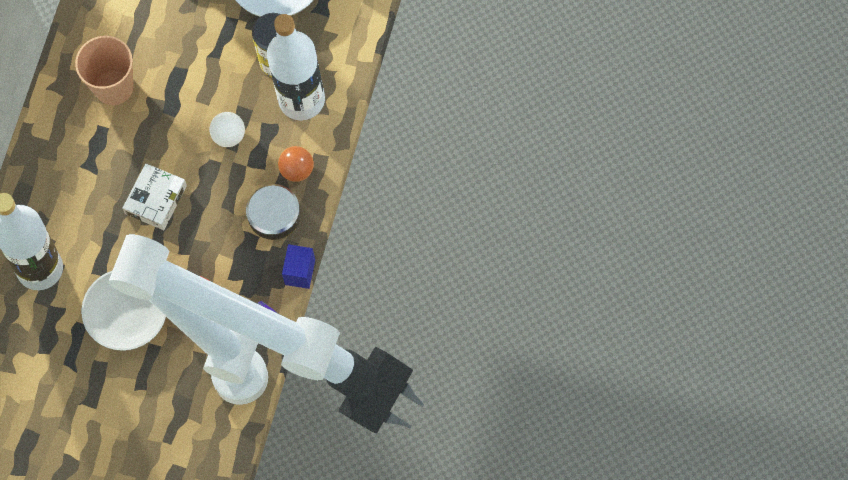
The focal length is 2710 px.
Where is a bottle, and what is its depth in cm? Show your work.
Location: (295, 71)
Endpoints: (271, 72), (317, 61)
Size in pixels = √((317 - 271)² + (72 - 61)²) = 47 px
Real size ≈ 7.5 cm
Depth = focal length · real size / size in pixels = 2710 · 7.5 / 47 = 432.4 cm
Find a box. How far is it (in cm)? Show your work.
Location: (154, 196)
Endpoints: (142, 220), (167, 172)
Size in pixels = √((167 - 142)² + (220 - 172)²) = 54 px
Real size ≈ 8.8 cm
Depth = focal length · real size / size in pixels = 2710 · 8.8 / 54 = 441.6 cm
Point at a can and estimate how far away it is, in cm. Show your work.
Location: (273, 211)
Endpoints: (266, 185), (280, 238)
Size in pixels = √((280 - 266)² + (238 - 185)²) = 55 px
Real size ≈ 9.0 cm
Depth = focal length · real size / size in pixels = 2710 · 9.0 / 55 = 443.5 cm
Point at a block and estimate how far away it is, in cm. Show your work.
Location: (298, 266)
Endpoints: (294, 286), (302, 247)
Size in pixels = √((302 - 294)² + (286 - 247)²) = 40 px
Real size ≈ 6.5 cm
Depth = focal length · real size / size in pixels = 2710 · 6.5 / 40 = 440.4 cm
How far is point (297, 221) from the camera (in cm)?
432.5
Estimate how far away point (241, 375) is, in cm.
410.8
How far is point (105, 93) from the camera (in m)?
4.356
